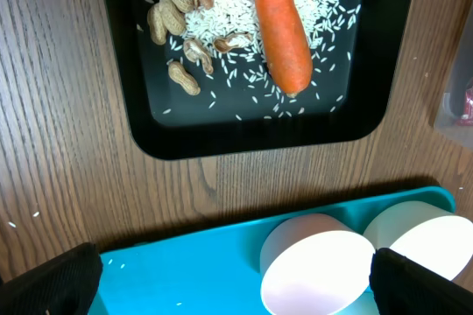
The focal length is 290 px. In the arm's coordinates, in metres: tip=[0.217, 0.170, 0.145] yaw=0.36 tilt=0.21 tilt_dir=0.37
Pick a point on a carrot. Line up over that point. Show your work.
Carrot: at (285, 40)
Going straight down, the gripper lands at: (196, 119)
Offset right in the picture ≈ 0.059 m
Offset up in the picture ≈ 0.060 m
Picture right, in the arm's axes = (cos(yaw), sin(yaw)) = (cos(0.36), sin(0.36)) = (0.936, 0.352)
Picture up, in the arm's axes = (-sin(yaw), cos(yaw)) = (-0.352, 0.936)
Move = offset right × picture right + offset up × picture up = 0.059 × (0.936, 0.352) + 0.060 × (-0.352, 0.936) = (0.034, 0.077) m
New position = tip + move = (0.217, 0.170) + (0.034, 0.077) = (0.251, 0.247) m
Distance to move = √(0.034² + 0.077²) = 0.084 m
Lined up before moving (within 0.02 m)? 0.084 ≥ 0.02, so no
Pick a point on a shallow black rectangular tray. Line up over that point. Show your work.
Shallow black rectangular tray: at (203, 131)
Going straight down, the gripper lands at: (196, 119)
Offset right in the picture ≈ 0.006 m
Offset up in the picture ≈ -0.010 m
Picture right, in the arm's axes = (cos(yaw), sin(yaw)) = (cos(0.36), sin(0.36)) = (0.936, 0.352)
Picture up, in the arm's axes = (-sin(yaw), cos(yaw)) = (-0.352, 0.936)
Move = offset right × picture right + offset up × picture up = 0.006 × (0.936, 0.352) + (-0.010) × (-0.352, 0.936) = (0.009, -0.007) m
New position = tip + move = (0.217, 0.170) + (0.009, -0.007) = (0.226, 0.163) m
Distance to move = √(0.009² + (-0.007)²) = 0.011 m
Lined up before moving (within 0.02 m)? 0.011 < 0.02, so yes
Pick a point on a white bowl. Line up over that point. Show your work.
White bowl: at (431, 235)
Going straight down, the gripper lands at: (196, 119)
Offset right in the picture ≈ 0.223 m
Offset up in the picture ≈ -0.119 m
Picture right, in the arm's axes = (cos(yaw), sin(yaw)) = (cos(0.36), sin(0.36)) = (0.936, 0.352)
Picture up, in the arm's axes = (-sin(yaw), cos(yaw)) = (-0.352, 0.936)
Move = offset right × picture right + offset up × picture up = 0.223 × (0.936, 0.352) + (-0.119) × (-0.352, 0.936) = (0.251, -0.033) m
New position = tip + move = (0.217, 0.170) + (0.251, -0.033) = (0.468, 0.137) m
Distance to move = √(0.251² + (-0.033)²) = 0.253 m
Lined up before moving (within 0.02 m)? 0.253 ≥ 0.02, so no
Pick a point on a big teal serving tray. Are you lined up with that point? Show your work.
Big teal serving tray: at (187, 274)
Going straight down, the gripper lands at: (196, 119)
Offset right in the picture ≈ -0.018 m
Offset up in the picture ≈ -0.171 m
Picture right, in the arm's axes = (cos(yaw), sin(yaw)) = (cos(0.36), sin(0.36)) = (0.936, 0.352)
Picture up, in the arm's axes = (-sin(yaw), cos(yaw)) = (-0.352, 0.936)
Move = offset right × picture right + offset up × picture up = -0.018 × (0.936, 0.352) + (-0.171) × (-0.352, 0.936) = (0.043, -0.166) m
New position = tip + move = (0.217, 0.170) + (0.043, -0.166) = (0.260, 0.004) m
Distance to move = √(0.043² + (-0.166)²) = 0.171 m
Lined up (within 0.02 m)? 0.171 ≥ 0.02, so no
